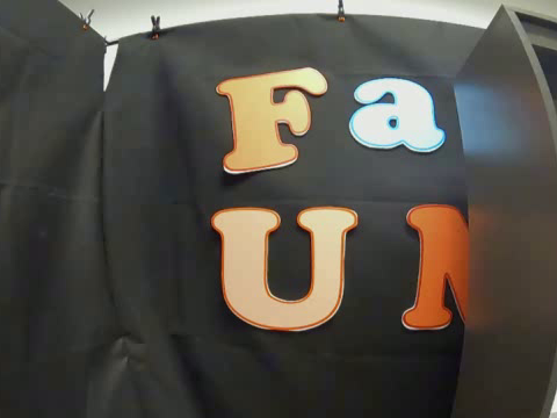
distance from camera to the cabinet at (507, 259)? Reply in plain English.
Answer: Approximately 47.6 cm.
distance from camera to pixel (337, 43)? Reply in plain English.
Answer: Approximately 96.3 cm.
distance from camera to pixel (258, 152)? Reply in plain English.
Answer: Approximately 88.7 cm.
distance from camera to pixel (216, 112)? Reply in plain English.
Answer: Approximately 92.9 cm.
